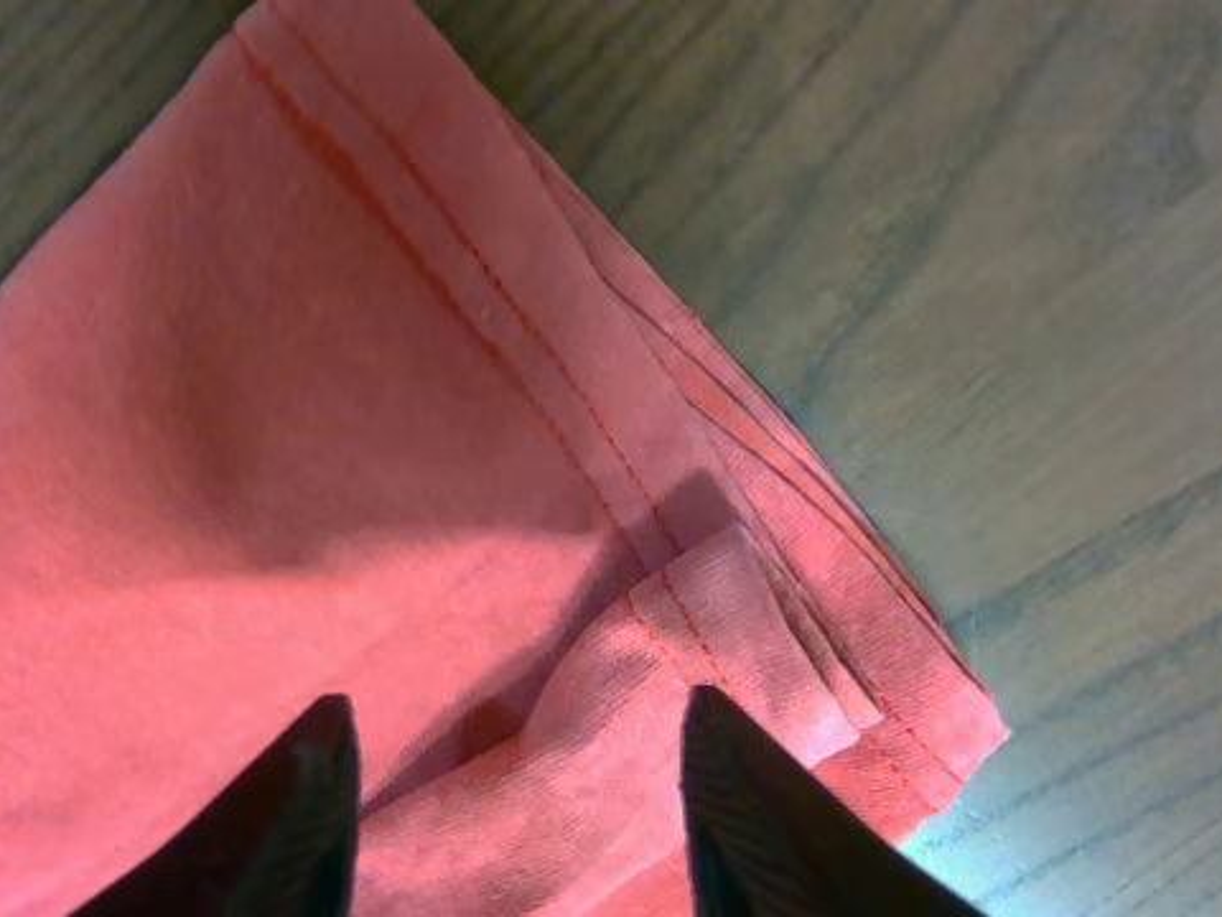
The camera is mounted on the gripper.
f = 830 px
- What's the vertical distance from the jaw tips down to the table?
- ~41 mm
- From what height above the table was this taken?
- ~126 mm
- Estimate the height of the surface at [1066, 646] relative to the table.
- ~0 mm
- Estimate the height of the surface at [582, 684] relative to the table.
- ~16 mm
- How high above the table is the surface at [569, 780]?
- ~19 mm
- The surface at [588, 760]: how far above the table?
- ~20 mm
